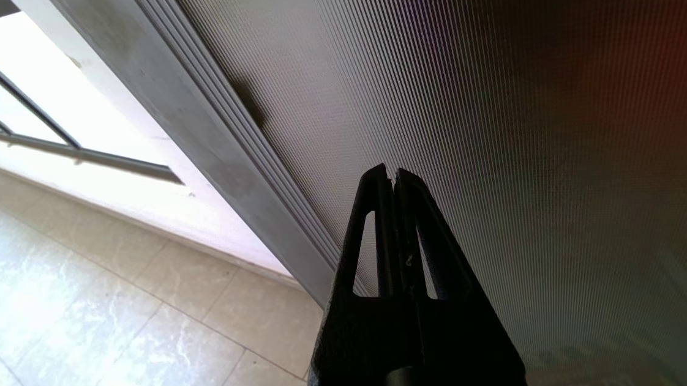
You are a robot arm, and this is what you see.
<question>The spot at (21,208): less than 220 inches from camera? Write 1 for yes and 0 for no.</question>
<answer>1</answer>
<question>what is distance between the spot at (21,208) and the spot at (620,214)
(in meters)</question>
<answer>Roughly 3.778 meters in a straight line.</answer>
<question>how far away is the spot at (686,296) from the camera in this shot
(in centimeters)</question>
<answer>31.9 centimeters or so.</answer>
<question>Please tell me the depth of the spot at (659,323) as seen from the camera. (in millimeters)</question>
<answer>359 millimeters.</answer>
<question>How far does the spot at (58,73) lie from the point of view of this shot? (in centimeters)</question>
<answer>139.1 centimeters from the camera.</answer>
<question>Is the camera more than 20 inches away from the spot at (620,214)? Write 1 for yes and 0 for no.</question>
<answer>0</answer>
